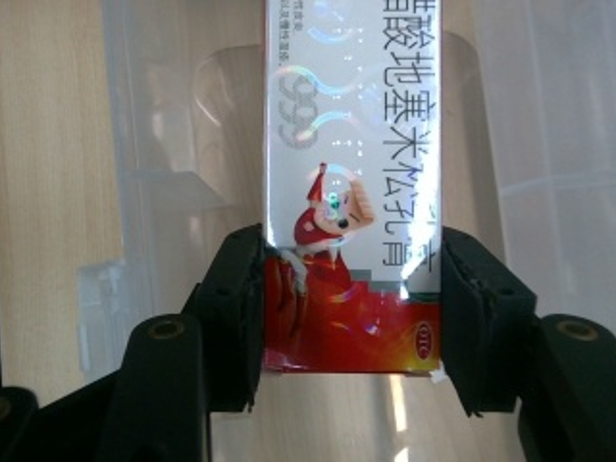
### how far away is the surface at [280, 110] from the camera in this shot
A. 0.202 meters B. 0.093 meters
B

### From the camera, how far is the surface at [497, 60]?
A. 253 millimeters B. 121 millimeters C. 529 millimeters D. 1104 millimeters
A

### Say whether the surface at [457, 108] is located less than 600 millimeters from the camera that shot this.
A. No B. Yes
B

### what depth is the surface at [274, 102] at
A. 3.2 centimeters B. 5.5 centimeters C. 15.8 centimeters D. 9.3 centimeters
D

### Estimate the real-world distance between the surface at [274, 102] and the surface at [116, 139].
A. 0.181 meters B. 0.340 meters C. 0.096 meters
A

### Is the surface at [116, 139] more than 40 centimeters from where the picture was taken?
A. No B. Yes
A

